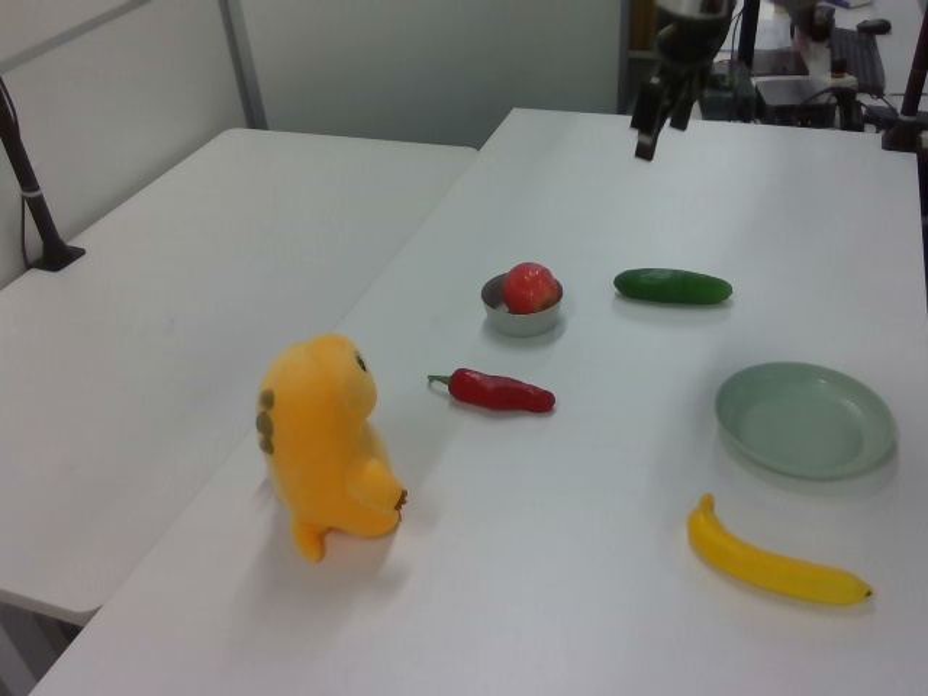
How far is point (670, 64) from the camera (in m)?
0.957
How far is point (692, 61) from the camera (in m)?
0.949
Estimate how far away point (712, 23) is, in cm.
93.4
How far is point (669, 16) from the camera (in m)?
0.940
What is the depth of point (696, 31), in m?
0.926
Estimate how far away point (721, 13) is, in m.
0.911
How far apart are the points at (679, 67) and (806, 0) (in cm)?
17.8
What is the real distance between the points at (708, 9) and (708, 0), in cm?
0.9
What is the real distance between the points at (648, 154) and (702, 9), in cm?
17.2
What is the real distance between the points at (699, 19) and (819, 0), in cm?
15.2
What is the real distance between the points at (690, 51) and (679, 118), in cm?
14.2
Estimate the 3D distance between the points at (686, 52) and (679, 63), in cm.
1.3
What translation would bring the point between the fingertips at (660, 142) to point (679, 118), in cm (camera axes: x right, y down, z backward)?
2.7, -3.4, -1.6
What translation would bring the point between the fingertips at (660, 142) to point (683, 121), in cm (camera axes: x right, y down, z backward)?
3.2, -3.0, -1.5
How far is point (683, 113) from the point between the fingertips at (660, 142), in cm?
4.9
